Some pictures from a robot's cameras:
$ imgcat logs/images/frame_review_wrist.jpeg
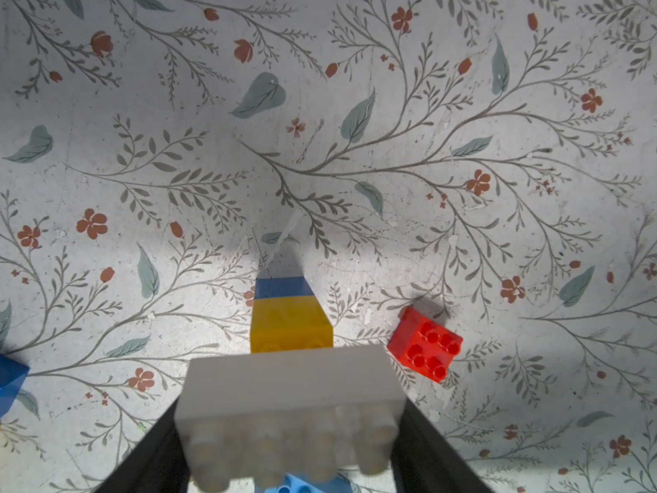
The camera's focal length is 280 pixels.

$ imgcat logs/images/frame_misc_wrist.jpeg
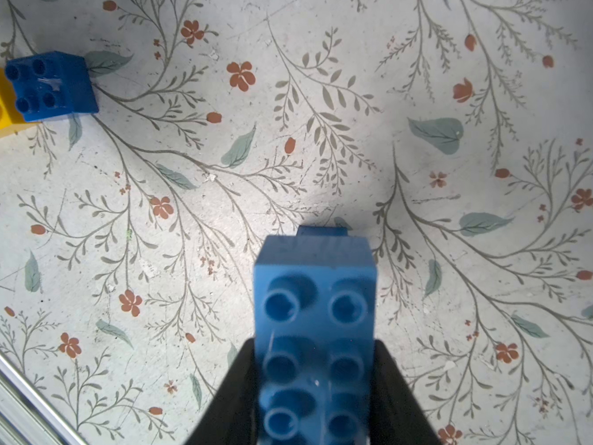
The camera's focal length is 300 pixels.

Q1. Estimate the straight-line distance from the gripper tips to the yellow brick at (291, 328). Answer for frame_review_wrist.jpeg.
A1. Distance from the claw tips to the yellow brick at (291, 328) is estimated at 0.03 meters.

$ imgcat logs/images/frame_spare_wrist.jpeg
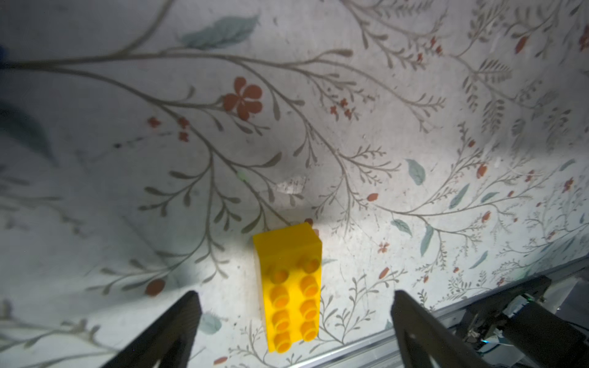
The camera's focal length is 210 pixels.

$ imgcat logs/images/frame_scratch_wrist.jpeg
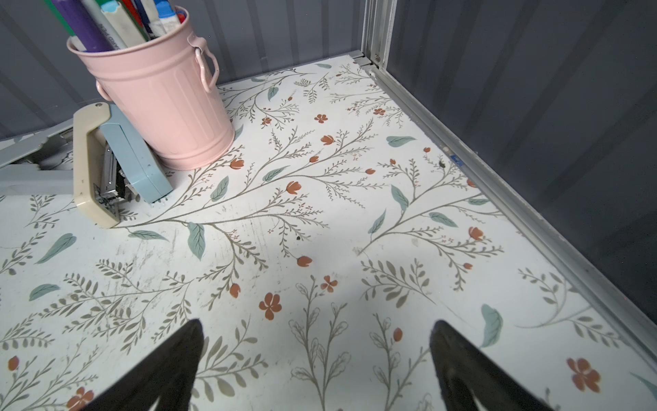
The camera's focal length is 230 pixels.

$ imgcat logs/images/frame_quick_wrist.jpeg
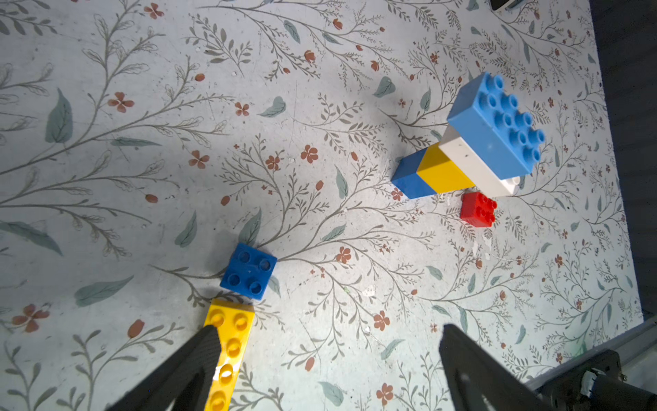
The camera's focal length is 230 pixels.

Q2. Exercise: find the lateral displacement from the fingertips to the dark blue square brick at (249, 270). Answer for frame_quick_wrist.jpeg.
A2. I need to move sideways to line up with the dark blue square brick at (249, 270), and the move is 0.06 meters to the left.

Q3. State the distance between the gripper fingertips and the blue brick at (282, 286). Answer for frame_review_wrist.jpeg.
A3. From the fingertips, the distance to the blue brick at (282, 286) comes to 0.07 meters.

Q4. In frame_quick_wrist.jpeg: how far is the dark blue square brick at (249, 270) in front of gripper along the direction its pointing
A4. In the gripper's forward direction, the gap from the tips to the dark blue square brick at (249, 270) measures 0.07 meters.

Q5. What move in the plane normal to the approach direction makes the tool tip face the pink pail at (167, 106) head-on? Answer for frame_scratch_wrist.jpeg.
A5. The lateral and vertical move bringing the gripper in line with the pink pail at (167, 106) is 0.14 meters to the left and 0.07 meters up.

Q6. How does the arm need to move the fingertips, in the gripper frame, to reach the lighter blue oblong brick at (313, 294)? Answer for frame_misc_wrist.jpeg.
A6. Relative to the jaws and in their own frame, the lighter blue oblong brick at (313, 294) is 0.00 meters to the left, 0.04 meters up and 0.01 meters back.

